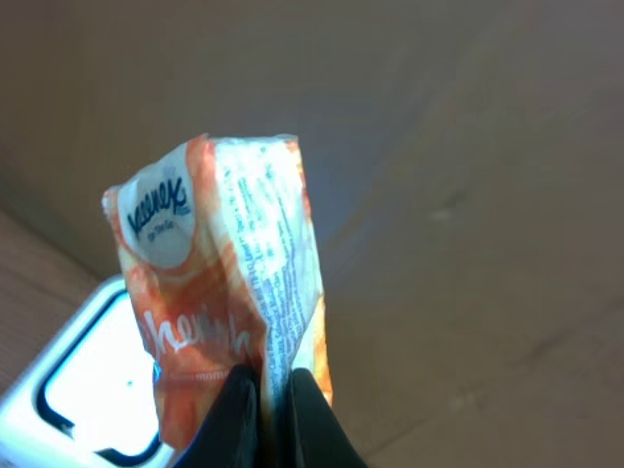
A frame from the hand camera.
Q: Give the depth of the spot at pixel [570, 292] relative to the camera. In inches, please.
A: Approximately 9.2 inches
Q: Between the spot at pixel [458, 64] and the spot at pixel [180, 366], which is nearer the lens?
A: The spot at pixel [180, 366]
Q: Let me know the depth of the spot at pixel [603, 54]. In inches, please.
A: Approximately 6.9 inches
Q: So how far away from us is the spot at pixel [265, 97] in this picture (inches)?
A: Approximately 9.1 inches
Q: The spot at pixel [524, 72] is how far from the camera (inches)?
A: Approximately 7.4 inches
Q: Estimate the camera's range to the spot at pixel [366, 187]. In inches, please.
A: Approximately 9.4 inches
